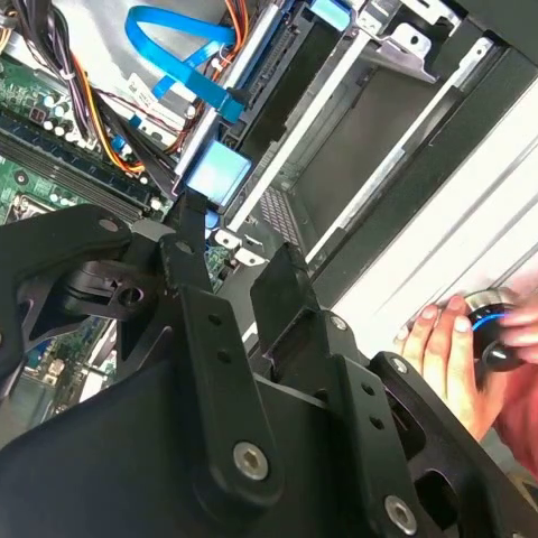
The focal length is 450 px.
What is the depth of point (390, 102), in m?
0.26
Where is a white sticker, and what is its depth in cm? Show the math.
Position in the image: (139, 90)
Edge pixels: (130, 77), (152, 106)
Apparent span = sqrt((152 - 130)^2 + (106 - 77)^2) = 36 px
Real span: about 2.4 cm
Distance from the camera = focal length * real span / apparent span = 450 * 2.4 / 36 = 30.0 cm
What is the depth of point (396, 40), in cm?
18.5
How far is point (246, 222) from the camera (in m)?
0.25
